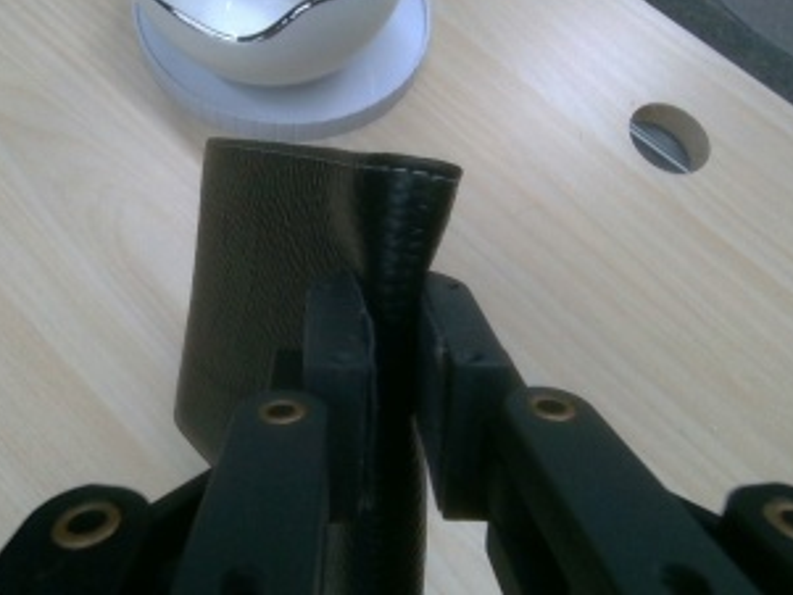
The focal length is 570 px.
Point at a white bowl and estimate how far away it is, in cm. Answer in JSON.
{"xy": [330, 9], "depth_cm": 23.2}
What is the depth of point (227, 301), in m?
0.169
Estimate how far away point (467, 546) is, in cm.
24.4
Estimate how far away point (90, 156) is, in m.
0.295
